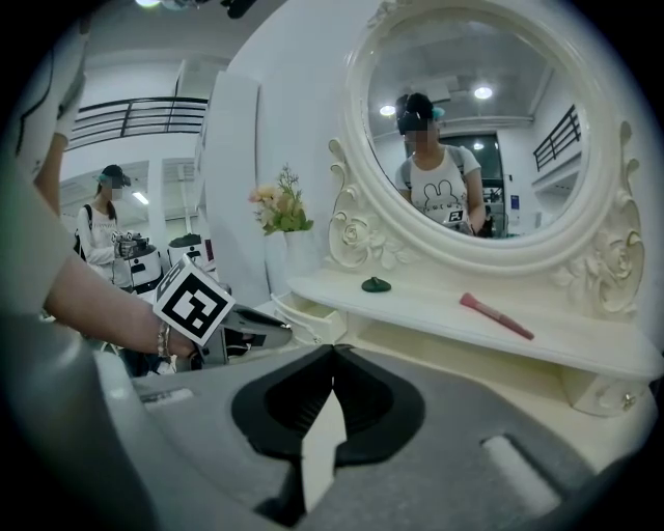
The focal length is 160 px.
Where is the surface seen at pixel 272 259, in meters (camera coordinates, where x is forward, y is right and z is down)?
(0.741, -0.298, -0.030)

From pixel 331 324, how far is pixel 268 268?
2.193 feet

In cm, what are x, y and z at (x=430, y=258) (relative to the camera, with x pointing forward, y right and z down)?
(25.2, 17.3, -1.3)

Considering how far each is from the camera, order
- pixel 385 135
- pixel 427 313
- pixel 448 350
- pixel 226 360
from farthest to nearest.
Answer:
pixel 385 135 > pixel 448 350 > pixel 427 313 > pixel 226 360

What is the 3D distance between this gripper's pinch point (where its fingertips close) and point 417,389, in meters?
0.070

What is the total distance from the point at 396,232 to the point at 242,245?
0.701 meters

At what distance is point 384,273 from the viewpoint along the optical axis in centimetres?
32.1

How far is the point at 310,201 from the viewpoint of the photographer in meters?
0.470

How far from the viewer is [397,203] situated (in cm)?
25.6

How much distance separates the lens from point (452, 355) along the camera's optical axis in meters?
0.205

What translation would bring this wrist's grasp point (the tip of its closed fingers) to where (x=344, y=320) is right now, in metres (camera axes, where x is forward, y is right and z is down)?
(0.160, 0.028, 0.044)

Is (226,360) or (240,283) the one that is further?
(240,283)

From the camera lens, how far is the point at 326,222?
1.459 ft

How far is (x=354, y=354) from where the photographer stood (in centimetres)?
8.9

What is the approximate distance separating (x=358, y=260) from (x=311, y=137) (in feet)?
1.349

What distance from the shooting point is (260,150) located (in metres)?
0.629

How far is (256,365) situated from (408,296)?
24.1cm

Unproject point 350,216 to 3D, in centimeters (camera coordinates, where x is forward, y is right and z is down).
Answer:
(34.9, 4.0, -11.4)

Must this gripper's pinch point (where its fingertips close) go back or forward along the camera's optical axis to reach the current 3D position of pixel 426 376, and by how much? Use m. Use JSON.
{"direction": "back", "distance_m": 0.048}

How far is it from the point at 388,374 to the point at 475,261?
0.238 m

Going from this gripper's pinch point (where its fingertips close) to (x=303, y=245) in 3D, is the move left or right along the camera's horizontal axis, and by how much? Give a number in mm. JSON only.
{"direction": "left", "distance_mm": 74}

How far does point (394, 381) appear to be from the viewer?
0.193 feet

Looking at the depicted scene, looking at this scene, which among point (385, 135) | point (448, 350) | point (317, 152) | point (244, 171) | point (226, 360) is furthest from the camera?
point (244, 171)

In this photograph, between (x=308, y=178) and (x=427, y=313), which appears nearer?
(x=427, y=313)

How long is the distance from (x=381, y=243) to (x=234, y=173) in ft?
2.471

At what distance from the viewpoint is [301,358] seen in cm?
8.2

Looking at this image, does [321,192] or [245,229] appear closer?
[321,192]
